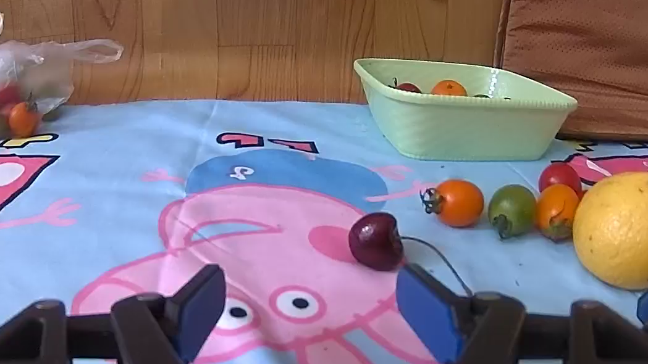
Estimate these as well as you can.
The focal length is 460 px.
### Seen from the camera, which direction should I sweep my arm to get from the green tomato near <514, 203> over to the dark cherry near <373, 237>: left or right?
Options: right | left
left

### Asked to hand over the right-hand one of the two as seen in the picture, which would you give, the red tomato near <565, 173> or the dark cherry near <373, 237>?
Options: the dark cherry | the red tomato
the red tomato

